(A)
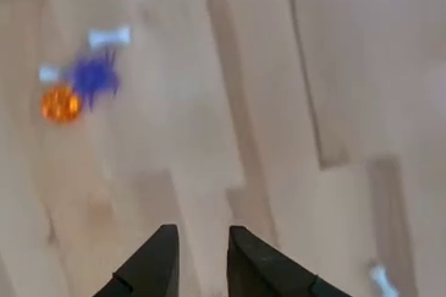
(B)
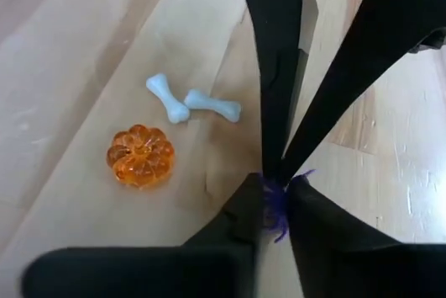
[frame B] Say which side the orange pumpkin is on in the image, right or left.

Left.

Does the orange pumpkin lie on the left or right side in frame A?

Left.

